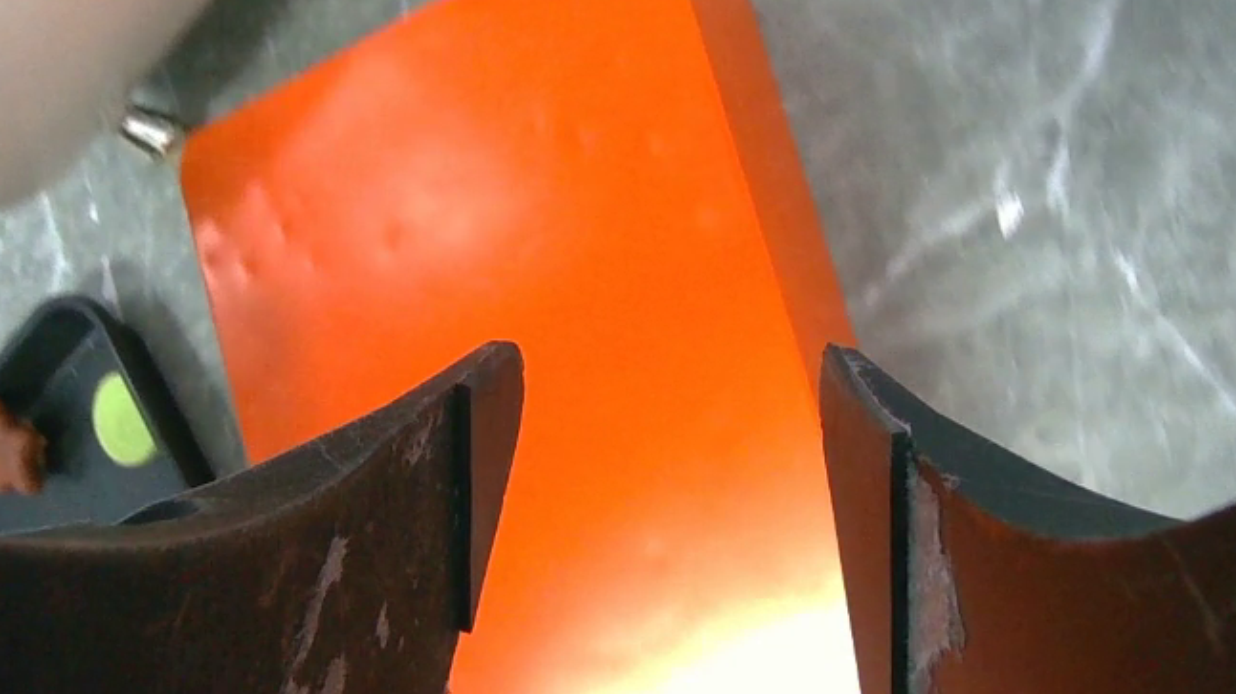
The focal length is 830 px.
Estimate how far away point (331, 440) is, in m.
0.098
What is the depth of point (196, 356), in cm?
38.4
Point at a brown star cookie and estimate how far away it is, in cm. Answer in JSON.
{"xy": [8, 444], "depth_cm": 40.6}
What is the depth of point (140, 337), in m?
0.396
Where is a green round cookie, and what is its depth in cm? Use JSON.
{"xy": [123, 419], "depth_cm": 39.1}
